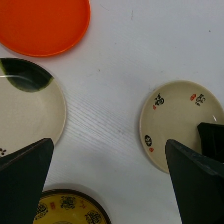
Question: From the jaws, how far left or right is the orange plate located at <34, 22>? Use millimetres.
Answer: 118 mm to the left

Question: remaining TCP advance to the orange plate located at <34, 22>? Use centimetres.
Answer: 21.4 cm

